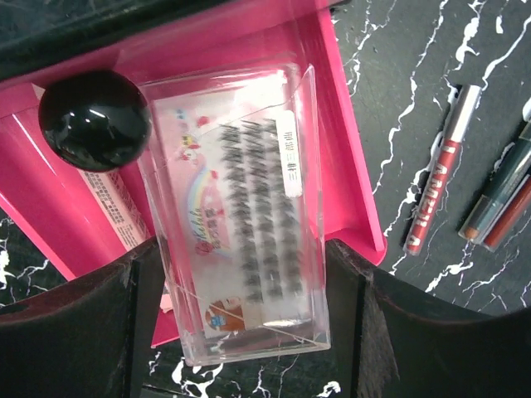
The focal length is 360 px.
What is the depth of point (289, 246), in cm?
14.8
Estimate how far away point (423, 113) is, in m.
0.26
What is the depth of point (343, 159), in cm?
20.0
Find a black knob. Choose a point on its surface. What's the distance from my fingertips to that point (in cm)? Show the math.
Where the fingertips would meet: pixel (244, 245), depth ≈ 14.9 cm
Black knob: pixel (93, 111), depth ≈ 9.6 cm
Ahead = object depth − fingertip depth = 9.6 − 14.9 = -5.3 cm
Right of the fingertips ≈ -3.8 cm
Down from the fingertips ≈ -4.2 cm
Total distance = √(ahead² + right² + down²) = √((-5.3)² + (-3.8)² + (-4.2)²) = 7.8 cm
